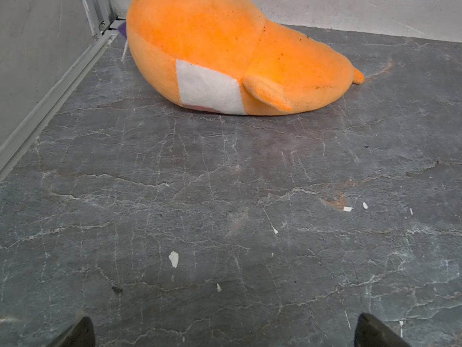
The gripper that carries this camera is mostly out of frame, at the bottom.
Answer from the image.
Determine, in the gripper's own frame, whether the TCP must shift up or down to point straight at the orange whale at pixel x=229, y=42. up
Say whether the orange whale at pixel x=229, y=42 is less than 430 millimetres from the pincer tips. yes
